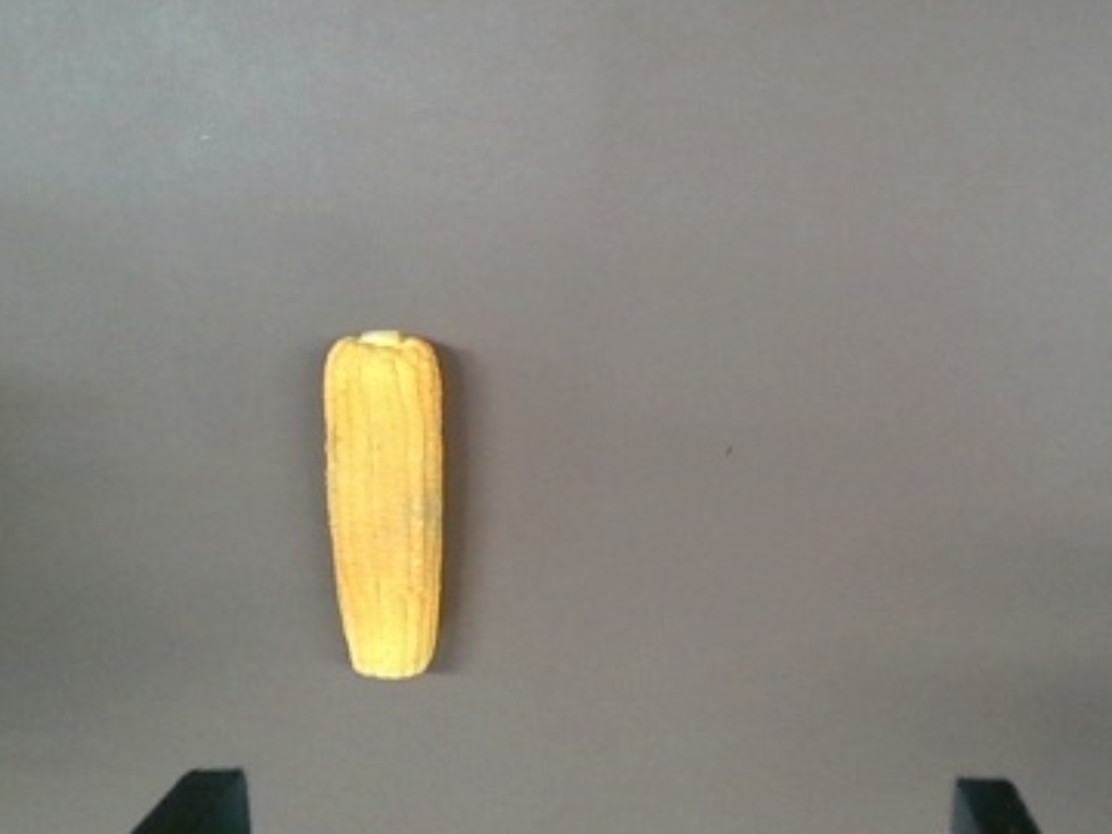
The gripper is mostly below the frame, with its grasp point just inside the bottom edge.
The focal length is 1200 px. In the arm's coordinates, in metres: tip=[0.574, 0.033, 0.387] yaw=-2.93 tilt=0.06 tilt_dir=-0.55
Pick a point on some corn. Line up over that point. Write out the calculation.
Corn: pixel (384, 381)
Going straight down, the gripper lands at: (696, 438)
Gap right in the image ≈ -0.133 m
Gap up in the image ≈ 0.031 m
Image right, in the arm's axes = (cos(yaw), sin(yaw)) = (cos(-2.93), sin(-2.93)) = (-0.978, -0.210)
Image up, in the arm's axes = (-sin(yaw), cos(yaw)) = (0.210, -0.978)
Move = gap right · image right + gap up · image up = -0.133 · (-0.978, -0.210) + 0.031 · (0.210, -0.978) = (0.137, -0.002) m
Goal = tip + move = (0.574, 0.033) + (0.137, -0.002) = (0.711, 0.031) m
Length of the move = √(0.137² + (-0.002)²) = 0.137 m
Lined up before moving (within 0.02 m)? 0.137 ≥ 0.02, so no
